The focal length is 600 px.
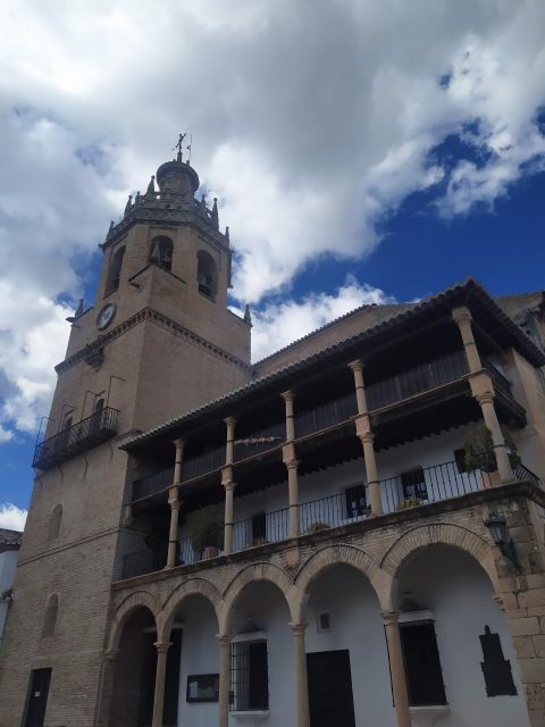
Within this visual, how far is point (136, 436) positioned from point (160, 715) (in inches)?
307

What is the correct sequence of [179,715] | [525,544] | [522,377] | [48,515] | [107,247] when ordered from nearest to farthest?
[525,544] < [522,377] < [179,715] < [48,515] < [107,247]

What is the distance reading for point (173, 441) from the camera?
17938 millimetres

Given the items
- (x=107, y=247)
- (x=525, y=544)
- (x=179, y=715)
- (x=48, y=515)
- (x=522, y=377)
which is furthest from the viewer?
(x=107, y=247)

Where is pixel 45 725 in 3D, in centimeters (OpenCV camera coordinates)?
(-635, 1014, 1673)

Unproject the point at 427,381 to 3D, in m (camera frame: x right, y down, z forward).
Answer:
(3.30, 0.38, 12.72)

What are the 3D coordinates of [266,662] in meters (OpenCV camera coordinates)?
(-0.15, 7.33, 14.62)

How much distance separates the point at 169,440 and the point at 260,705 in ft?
24.9

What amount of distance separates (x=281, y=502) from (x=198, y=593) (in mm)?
3270

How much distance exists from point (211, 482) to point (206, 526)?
1185 mm

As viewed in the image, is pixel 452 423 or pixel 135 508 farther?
pixel 135 508

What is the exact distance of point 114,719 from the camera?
15828 mm

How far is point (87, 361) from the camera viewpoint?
2270 cm

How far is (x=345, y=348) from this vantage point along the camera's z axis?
555 inches

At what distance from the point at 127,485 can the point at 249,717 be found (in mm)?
7426

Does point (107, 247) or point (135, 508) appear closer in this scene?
point (135, 508)

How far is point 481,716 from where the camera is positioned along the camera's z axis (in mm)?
11023

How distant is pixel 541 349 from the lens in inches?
614

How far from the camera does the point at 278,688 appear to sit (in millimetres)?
14086

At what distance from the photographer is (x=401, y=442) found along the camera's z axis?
1449 centimetres

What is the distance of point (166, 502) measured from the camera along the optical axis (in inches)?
693

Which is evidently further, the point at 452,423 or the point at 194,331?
the point at 194,331

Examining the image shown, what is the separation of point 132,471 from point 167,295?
7308mm
